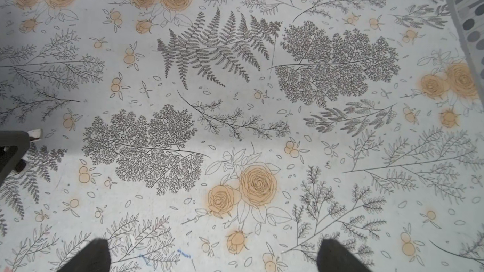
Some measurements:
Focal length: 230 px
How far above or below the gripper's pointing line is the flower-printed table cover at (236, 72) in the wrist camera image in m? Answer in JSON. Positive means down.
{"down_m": -0.011}
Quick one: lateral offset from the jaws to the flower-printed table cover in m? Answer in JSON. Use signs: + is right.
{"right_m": 0.024}
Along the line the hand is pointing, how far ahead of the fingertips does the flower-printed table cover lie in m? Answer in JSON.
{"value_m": 0.207}
